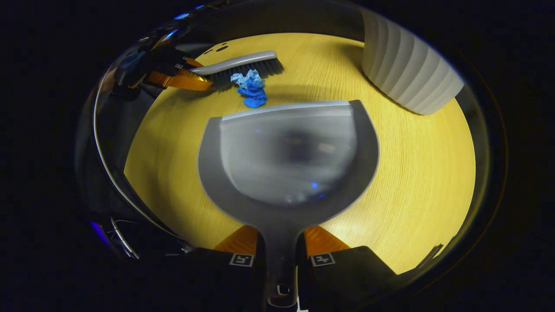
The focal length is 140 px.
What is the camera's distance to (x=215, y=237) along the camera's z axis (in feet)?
0.50

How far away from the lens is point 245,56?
0.17m

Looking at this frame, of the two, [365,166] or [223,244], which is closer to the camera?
[223,244]

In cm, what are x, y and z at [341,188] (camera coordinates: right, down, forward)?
(6.4, 3.4, 12.8)

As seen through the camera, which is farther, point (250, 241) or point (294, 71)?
point (294, 71)

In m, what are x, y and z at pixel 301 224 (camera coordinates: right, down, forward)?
(0.020, 0.065, 0.109)

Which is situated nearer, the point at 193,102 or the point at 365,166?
the point at 365,166

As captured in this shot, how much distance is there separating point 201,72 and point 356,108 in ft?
0.80

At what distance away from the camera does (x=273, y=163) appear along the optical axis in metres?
0.15

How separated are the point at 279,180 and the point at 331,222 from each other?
0.08 metres

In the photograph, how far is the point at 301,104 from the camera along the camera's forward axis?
0.504ft

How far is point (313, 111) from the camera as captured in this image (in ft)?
0.50

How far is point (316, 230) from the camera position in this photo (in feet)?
0.34

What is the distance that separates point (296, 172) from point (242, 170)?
2.50 inches

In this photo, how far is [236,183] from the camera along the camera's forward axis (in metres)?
0.16

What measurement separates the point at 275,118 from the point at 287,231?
140 mm

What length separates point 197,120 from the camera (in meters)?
0.21
